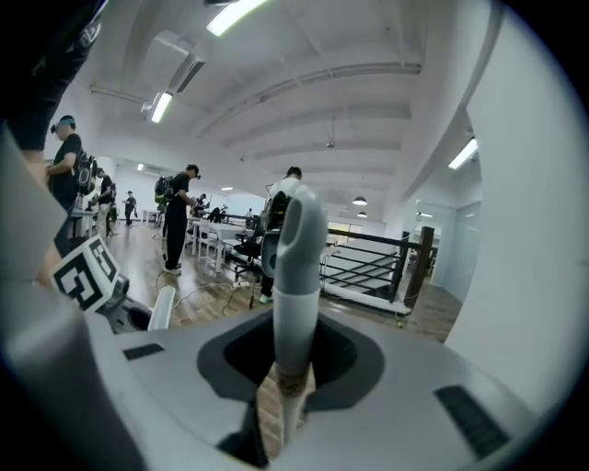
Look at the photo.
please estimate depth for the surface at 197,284 164.0 centimeters
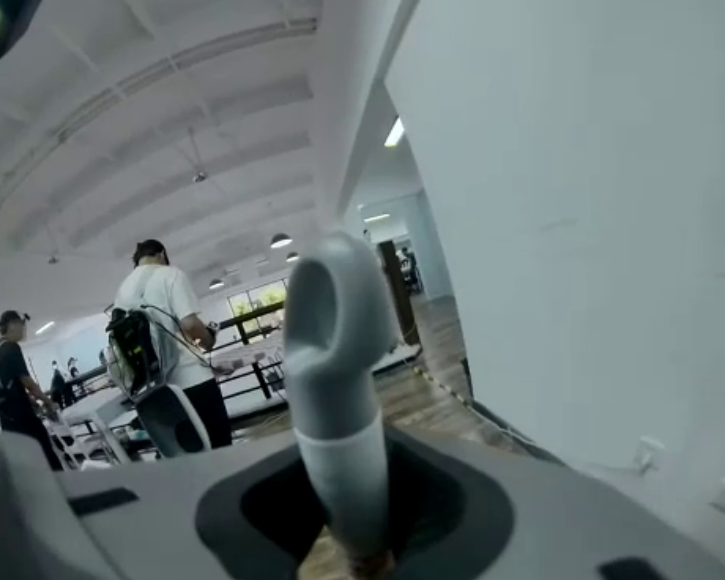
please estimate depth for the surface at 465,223 103.0 centimeters
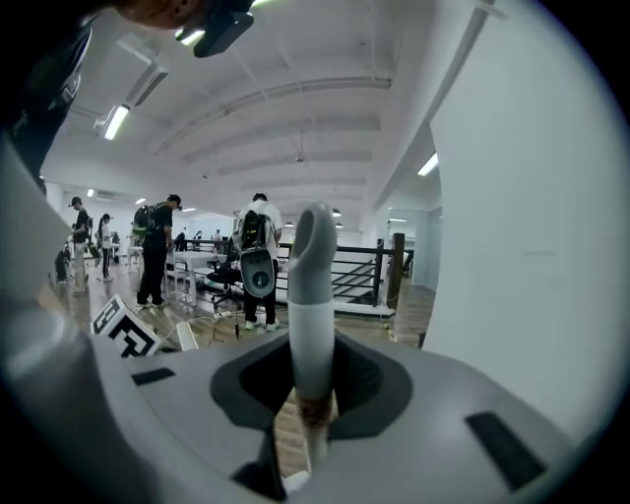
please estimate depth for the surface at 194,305 185.8 centimeters
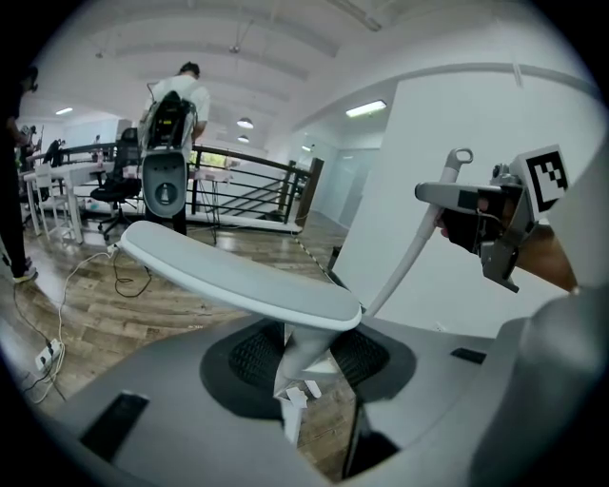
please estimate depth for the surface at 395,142 91.5 centimeters
